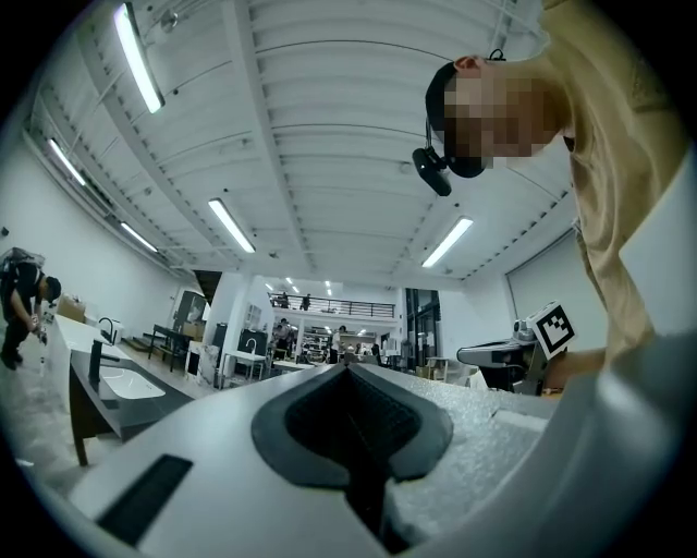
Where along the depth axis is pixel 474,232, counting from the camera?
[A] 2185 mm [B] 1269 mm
A
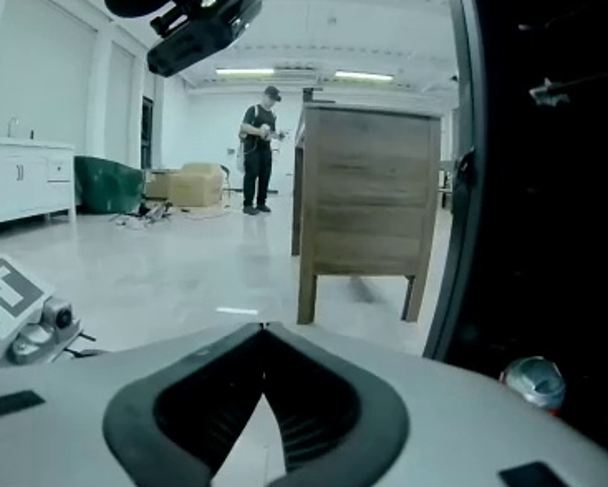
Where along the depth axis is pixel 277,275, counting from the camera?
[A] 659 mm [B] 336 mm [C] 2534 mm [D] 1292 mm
D
